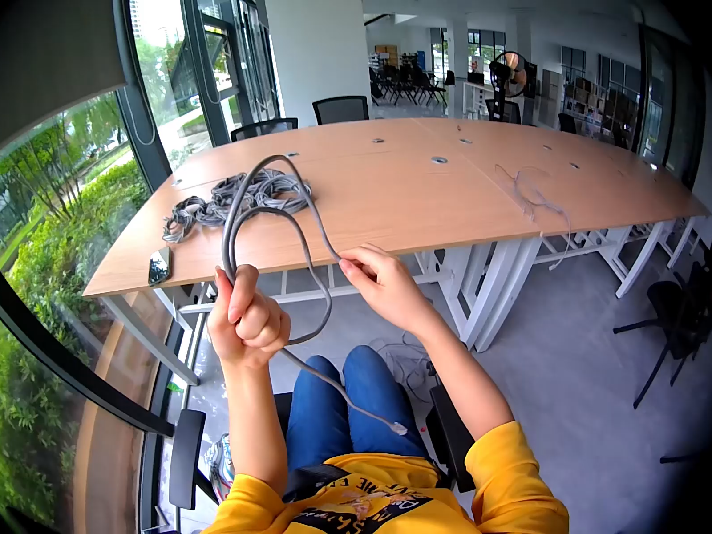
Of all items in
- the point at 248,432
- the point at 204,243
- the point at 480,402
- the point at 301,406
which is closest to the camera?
the point at 248,432

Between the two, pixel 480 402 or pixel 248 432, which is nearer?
pixel 248 432

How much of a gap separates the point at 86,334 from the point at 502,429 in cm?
170.9

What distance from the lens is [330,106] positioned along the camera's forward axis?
6.688ft

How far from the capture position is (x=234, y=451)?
0.829 feet

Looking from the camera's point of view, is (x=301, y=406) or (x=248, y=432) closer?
(x=248, y=432)

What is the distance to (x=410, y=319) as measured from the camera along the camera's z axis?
280mm

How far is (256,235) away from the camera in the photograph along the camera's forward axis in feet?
2.352

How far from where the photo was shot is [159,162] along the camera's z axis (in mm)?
1098

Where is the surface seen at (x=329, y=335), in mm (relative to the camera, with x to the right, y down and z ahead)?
(-116, 309, 1203)

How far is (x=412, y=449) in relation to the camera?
0.465 metres

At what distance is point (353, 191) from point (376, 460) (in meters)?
0.727

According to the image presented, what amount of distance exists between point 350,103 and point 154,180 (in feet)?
5.616

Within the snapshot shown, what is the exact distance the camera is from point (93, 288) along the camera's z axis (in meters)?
0.556

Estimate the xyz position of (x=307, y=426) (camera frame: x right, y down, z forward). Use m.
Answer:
(-0.103, 0.355, 0.530)

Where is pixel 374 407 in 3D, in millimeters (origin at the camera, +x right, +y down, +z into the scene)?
(44, 313, 558)

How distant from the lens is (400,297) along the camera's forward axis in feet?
0.919

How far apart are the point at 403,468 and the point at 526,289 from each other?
1435 mm

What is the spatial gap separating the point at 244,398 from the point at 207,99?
256.5cm

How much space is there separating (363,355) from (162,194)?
114.9 centimetres

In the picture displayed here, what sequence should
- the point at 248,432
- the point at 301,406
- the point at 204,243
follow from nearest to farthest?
the point at 248,432
the point at 301,406
the point at 204,243

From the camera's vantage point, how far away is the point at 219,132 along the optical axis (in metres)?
2.066
